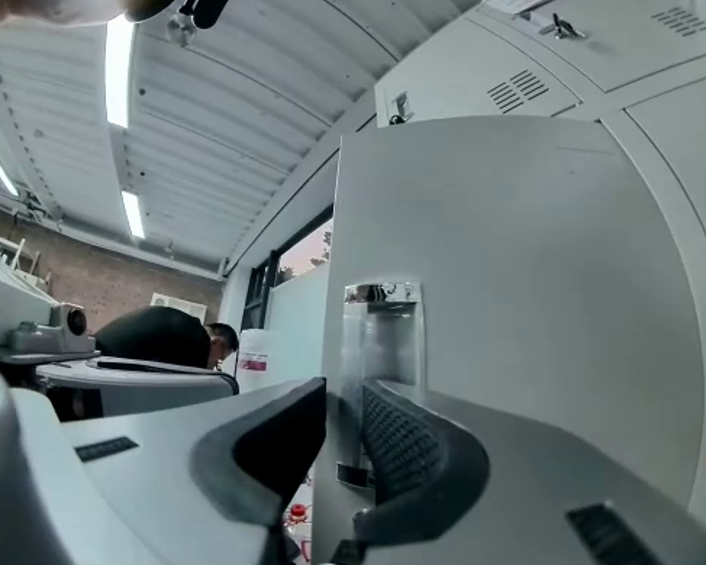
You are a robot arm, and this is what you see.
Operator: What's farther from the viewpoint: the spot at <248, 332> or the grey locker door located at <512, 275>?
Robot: The spot at <248, 332>
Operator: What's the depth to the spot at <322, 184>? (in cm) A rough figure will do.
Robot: About 185 centimetres
